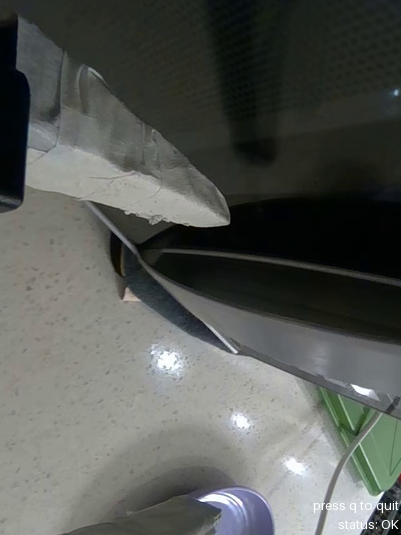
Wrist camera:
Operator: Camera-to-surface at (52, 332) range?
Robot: 26.7 centimeters
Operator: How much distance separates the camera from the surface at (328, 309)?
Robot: 12.7 centimeters
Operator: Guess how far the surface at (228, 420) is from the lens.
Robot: 38.3 centimeters
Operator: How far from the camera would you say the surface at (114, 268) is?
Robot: 29.1 centimeters
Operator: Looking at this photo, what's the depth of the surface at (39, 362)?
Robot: 26.4 centimeters
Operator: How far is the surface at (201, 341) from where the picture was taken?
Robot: 34.9 centimeters
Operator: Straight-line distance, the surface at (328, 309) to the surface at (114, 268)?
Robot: 19.3 centimeters
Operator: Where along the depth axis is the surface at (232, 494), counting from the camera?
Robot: 38.2 centimeters
